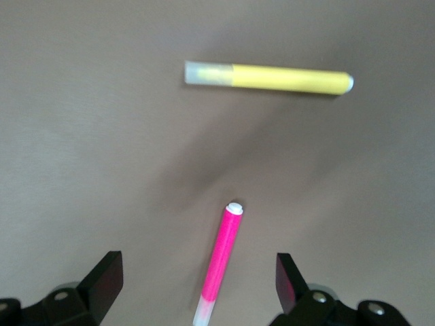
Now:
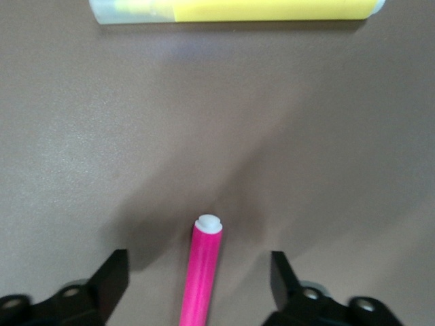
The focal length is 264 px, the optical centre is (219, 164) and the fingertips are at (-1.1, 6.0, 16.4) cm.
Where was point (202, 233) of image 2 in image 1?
[230, 214]
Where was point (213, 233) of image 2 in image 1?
[237, 214]
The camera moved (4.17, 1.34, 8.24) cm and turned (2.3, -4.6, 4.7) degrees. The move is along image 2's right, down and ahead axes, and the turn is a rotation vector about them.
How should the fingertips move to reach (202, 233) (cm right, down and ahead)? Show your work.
Match in image 1: (230, 214)
Lens distortion: small
Without the rotation = (230, 214) rotated by (-2.3, 4.6, -4.7) degrees = (256, 223)
Shift in x = 256 - 202 = 54 px
Pixels from centre = 256 - 219 = 37 px
Depth = (focal length * move right - pixels from centre * move ahead) / shift = (264 * 4.17 - 37 * 8.24) / 54 = (1100.88 - 304.88) / 54 = 796 / 54 = 14.7 cm
Right of the camera = (x - centre x) * depth / focal length = (202 - 219) * 14.7 / 264 = -0.9 cm
Down from the camera = (y - centre y) * depth / focal length = (233 - 164) * 14.7 / 264 = 3.8 cm
From the fingertips = (right, down, depth) - fingertips = (-0.9, 3.8, 14.7) - (-1.1, 6.0, 16.4) = (0.2, -2.2, -1.7) cm
Between the fingers? no
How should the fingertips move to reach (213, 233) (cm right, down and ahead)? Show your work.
Match in image 1: (237, 214)
Lens distortion: small
Without the rotation = (237, 214) rotated by (-2.3, 4.6, -4.7) degrees = (263, 223)
Shift in x = 263 - 213 = 50 px
Pixels from centre = 263 - 219 = 44 px
Depth = (focal length * move right - pixels from centre * move ahead) / shift = (264 * 4.17 - 44 * 8.24) / 50 = (1100.88 - 362.56) / 50 = 738.32 / 50 = 14.8 cm
Right of the camera = (x - centre x) * depth / focal length = (213 - 219) * 14.8 / 264 = -0.3 cm
Down from the camera = (y - centre y) * depth / focal length = (233 - 164) * 14.8 / 264 = 3.9 cm
From the fingertips = (right, down, depth) - fingertips = (-0.3, 3.9, 14.8) - (-1.1, 6.0, 16.4) = (0.8, -2.1, -1.6) cm
Between the fingers? no
